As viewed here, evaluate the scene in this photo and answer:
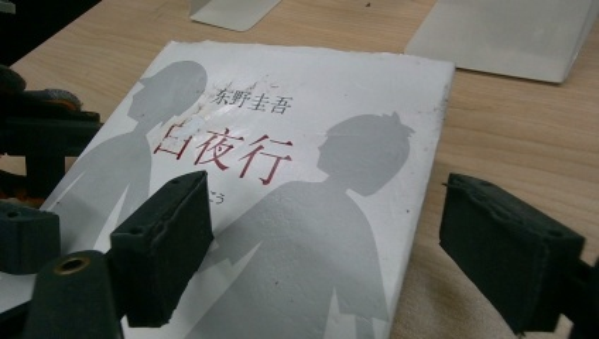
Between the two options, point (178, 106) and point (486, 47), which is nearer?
point (178, 106)

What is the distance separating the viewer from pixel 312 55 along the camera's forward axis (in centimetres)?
13.2

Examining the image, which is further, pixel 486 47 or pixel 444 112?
pixel 486 47

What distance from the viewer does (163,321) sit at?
6.4cm

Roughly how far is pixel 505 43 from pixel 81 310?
0.710 feet

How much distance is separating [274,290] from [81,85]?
12.90 inches

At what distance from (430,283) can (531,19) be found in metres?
0.166

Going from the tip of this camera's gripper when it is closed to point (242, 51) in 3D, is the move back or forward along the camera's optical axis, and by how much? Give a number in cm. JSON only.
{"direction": "forward", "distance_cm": 3.9}

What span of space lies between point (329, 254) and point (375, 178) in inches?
1.30

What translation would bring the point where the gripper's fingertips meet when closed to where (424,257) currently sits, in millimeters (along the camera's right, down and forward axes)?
(43, 30, 14)

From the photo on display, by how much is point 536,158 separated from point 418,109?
0.066m

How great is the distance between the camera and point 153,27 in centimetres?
33.1

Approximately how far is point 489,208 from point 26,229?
0.447 ft

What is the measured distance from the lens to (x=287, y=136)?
0.350 ft

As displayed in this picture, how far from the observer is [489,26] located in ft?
0.602

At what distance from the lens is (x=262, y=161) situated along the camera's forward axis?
0.332ft

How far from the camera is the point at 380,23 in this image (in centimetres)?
21.9

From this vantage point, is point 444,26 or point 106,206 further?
point 444,26

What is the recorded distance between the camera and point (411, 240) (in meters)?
0.091

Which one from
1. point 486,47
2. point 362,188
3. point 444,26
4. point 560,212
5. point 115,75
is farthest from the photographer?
point 115,75

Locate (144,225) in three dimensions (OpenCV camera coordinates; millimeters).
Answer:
(-31, 11, 62)

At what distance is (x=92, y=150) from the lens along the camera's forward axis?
0.134 metres

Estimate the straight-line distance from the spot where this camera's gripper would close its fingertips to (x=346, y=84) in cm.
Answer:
4.5

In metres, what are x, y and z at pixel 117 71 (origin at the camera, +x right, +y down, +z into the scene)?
(-0.176, -0.095, 0.297)

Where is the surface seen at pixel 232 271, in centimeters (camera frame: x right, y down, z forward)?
(-1.8, 2.8, 8.4)

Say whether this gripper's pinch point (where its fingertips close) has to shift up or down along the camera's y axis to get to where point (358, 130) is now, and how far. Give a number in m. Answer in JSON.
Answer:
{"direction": "up", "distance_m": 0.019}

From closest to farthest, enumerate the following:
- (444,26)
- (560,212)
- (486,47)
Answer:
(560,212)
(486,47)
(444,26)
